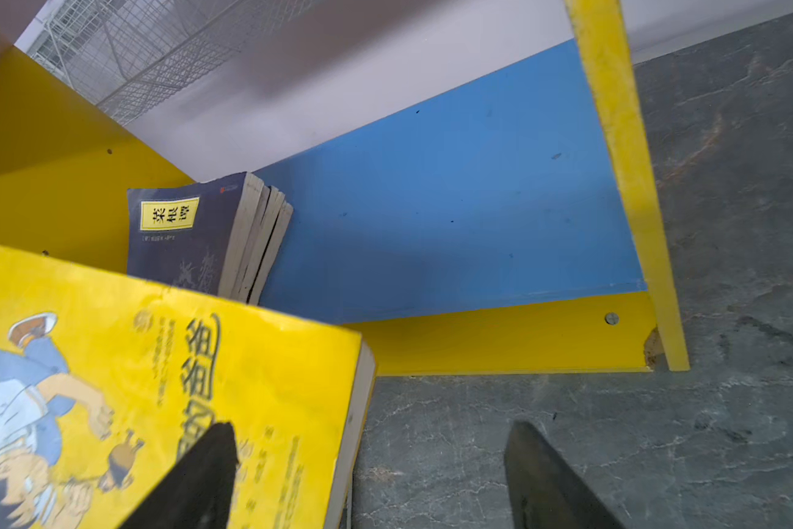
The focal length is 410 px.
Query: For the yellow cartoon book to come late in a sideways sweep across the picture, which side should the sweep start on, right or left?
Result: right
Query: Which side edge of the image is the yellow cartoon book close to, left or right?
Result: left
